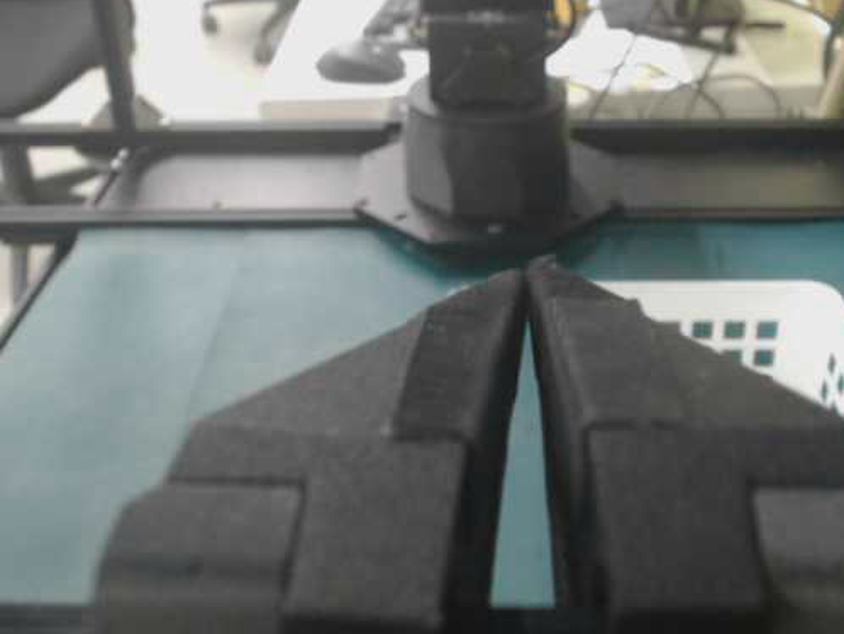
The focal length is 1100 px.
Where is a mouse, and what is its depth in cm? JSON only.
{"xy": [361, 60], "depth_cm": 114.5}
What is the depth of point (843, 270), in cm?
74.5
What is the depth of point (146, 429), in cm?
59.1
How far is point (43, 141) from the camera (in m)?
0.910
